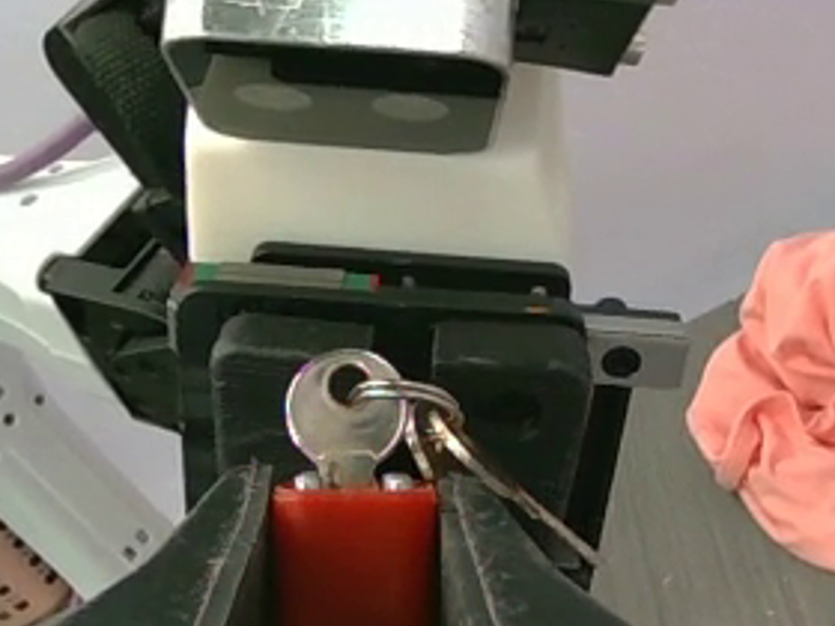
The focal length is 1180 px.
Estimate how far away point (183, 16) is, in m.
0.136
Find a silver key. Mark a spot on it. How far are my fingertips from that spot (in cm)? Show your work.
Where the fingertips would meet: at (354, 494), depth: about 14.9 cm
Silver key: at (344, 430), depth: about 14.2 cm
Forward = object depth - fingertip depth = 14.2 - 14.9 = -0.7 cm
Right of the fingertips: about -0.1 cm
Down from the fingertips: about -0.8 cm
Total distance = sqrt(forward^2 + right^2 + down^2) = sqrt((-0.7)^2 + (-0.1)^2 + (-0.8)^2) = 1.1 cm
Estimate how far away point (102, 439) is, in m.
0.954
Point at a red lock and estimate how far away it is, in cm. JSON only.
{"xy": [359, 549], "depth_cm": 12.6}
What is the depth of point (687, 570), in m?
0.639
